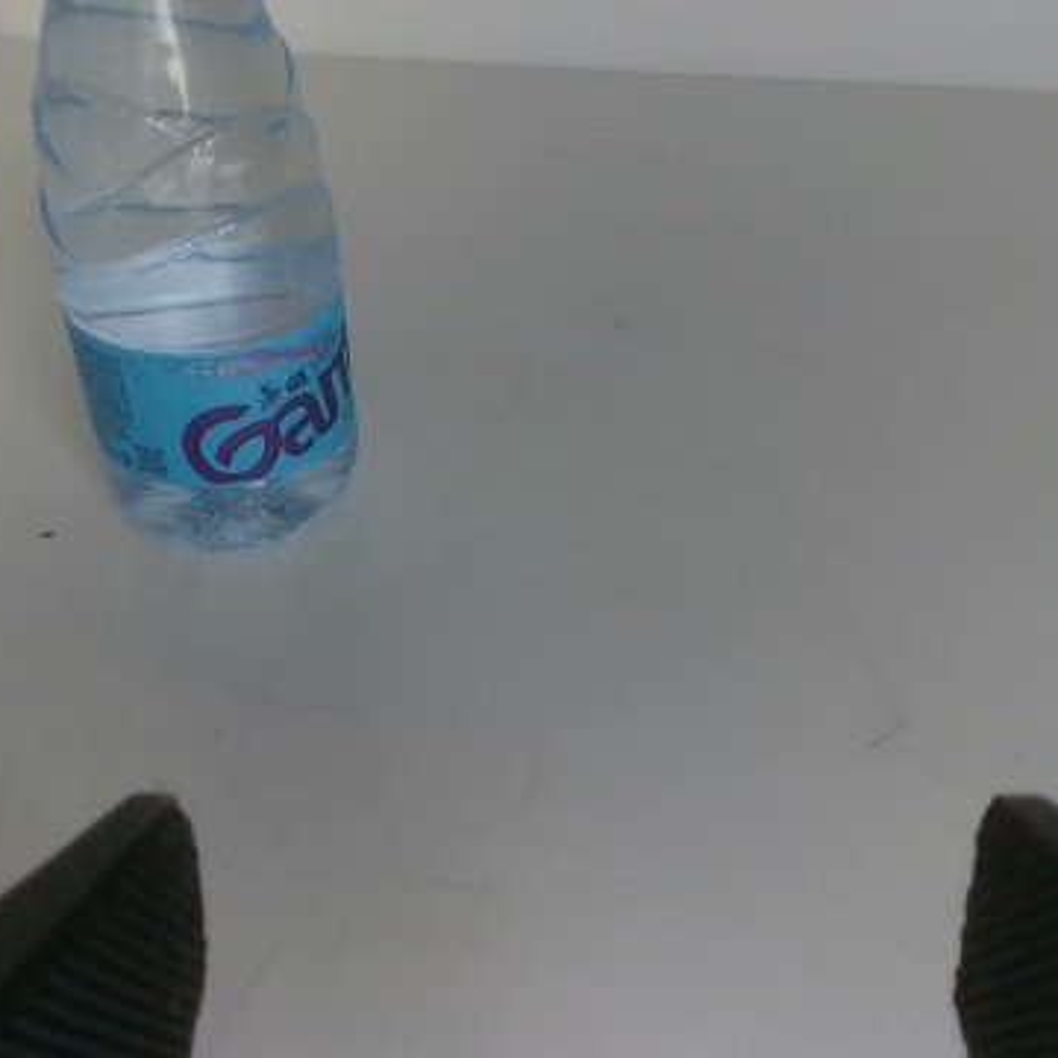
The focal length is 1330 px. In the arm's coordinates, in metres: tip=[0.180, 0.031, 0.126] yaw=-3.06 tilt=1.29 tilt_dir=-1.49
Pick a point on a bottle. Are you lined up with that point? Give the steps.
Bottle: pixel (189, 221)
Spot straight below the gripper: below the picture
Gap right in the picture ≈ -0.076 m
Gap up in the picture ≈ 0.185 m
Picture right, in the arm's axes = (cos(yaw), sin(yaw)) = (cos(-3.06), sin(-3.06)) = (-0.997, -0.082)
Picture up, in the arm's axes = (-sin(yaw), cos(yaw)) = (0.082, -0.997)
Move = gap right · picture right + gap up · picture up = -0.076 · (-0.997, -0.082) + 0.185 · (0.082, -0.997) = (0.091, -0.178) m
Target = tip + move = (0.180, 0.031) + (0.091, -0.178) = (0.271, -0.147) m
Length of the move = √(0.091² + (-0.178)²) = 0.200 m
Lined up (within 0.02 m)? 0.200 ≥ 0.02, so no
